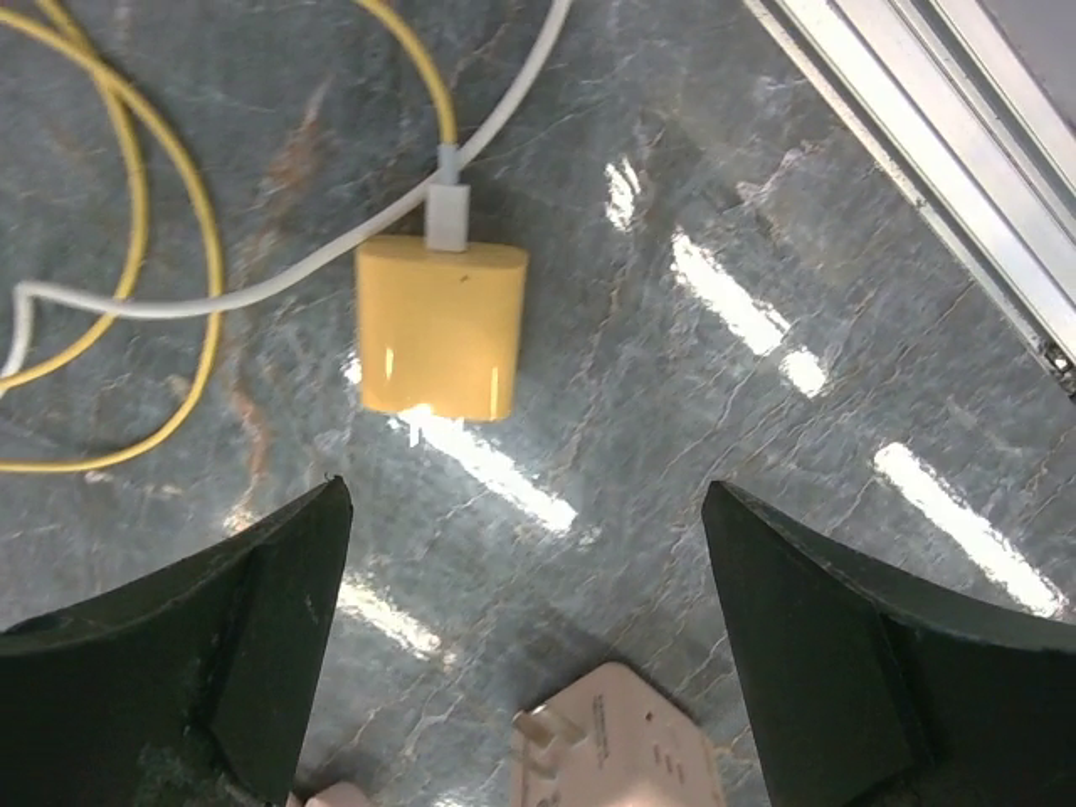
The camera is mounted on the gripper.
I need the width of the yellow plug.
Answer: 1.6 inches
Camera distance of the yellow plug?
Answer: 6.5 inches
